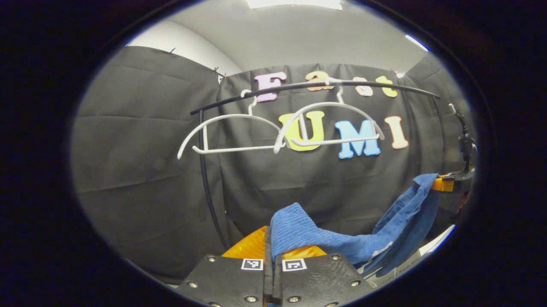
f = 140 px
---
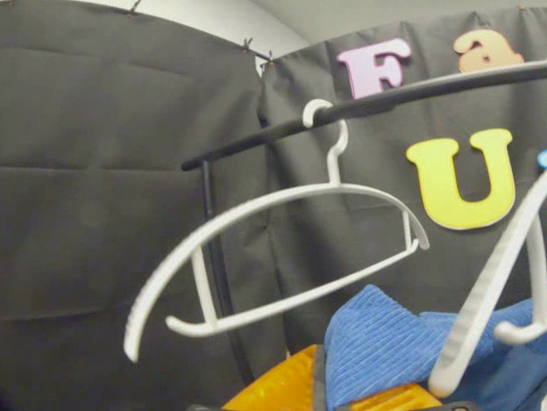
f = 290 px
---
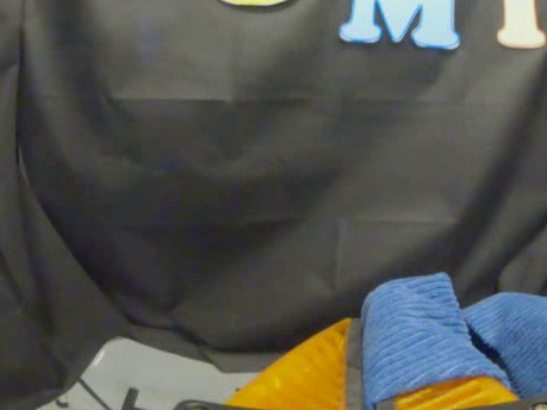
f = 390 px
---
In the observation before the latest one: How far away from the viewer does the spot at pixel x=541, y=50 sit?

490 millimeters

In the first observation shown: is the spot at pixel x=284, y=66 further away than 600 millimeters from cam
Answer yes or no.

yes

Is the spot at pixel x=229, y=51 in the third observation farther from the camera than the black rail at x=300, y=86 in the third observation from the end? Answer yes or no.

yes

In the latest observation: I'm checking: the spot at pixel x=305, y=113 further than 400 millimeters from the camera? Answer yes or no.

yes

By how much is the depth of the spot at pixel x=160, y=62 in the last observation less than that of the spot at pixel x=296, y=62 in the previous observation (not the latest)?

285 millimeters

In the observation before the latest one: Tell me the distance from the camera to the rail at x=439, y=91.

203 millimeters

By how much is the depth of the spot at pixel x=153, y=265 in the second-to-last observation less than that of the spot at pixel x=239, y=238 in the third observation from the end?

149 millimeters

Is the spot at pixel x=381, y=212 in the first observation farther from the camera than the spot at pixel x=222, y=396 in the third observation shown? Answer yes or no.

no

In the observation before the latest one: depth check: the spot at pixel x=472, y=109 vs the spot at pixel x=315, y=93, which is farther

the spot at pixel x=315, y=93

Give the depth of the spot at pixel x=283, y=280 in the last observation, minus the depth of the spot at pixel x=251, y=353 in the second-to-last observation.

222 millimeters

